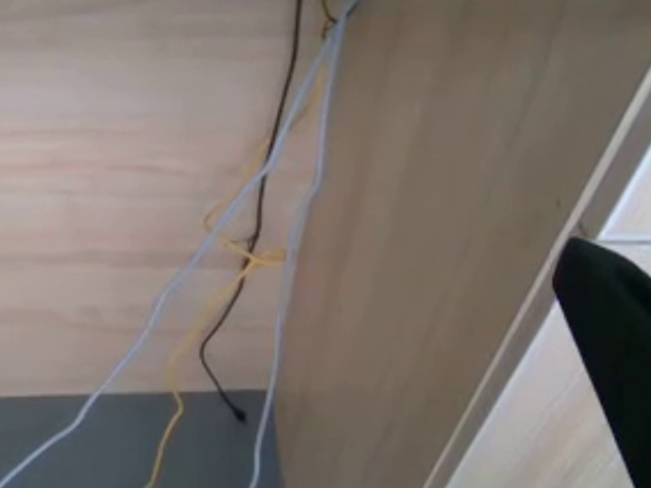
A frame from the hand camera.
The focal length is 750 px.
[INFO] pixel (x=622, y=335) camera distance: 4.6 in
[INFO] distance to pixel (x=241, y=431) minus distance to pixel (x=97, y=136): 11.8 in
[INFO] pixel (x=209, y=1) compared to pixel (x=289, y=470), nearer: pixel (x=209, y=1)
